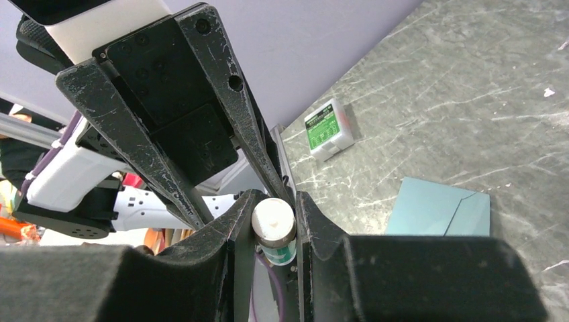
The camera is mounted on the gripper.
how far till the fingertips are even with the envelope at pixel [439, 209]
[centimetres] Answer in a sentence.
The axial distance from the jaws to the envelope at pixel [439, 209] is 13.8 centimetres.
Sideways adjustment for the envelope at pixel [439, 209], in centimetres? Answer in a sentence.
In the left-right direction, the envelope at pixel [439, 209] is displaced from the claw by 22.6 centimetres to the right.
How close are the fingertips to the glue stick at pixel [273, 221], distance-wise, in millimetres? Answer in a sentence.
From the end effector fingertips to the glue stick at pixel [273, 221] it is 32 millimetres.
